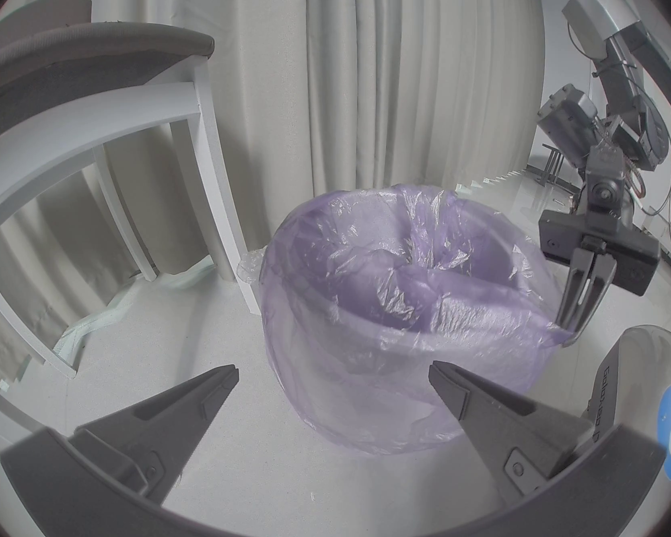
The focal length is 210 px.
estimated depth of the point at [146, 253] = 42 centimetres.
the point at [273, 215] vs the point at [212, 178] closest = The point at [212, 178].
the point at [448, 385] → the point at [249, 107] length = 51 centimetres.
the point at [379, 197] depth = 27 centimetres.
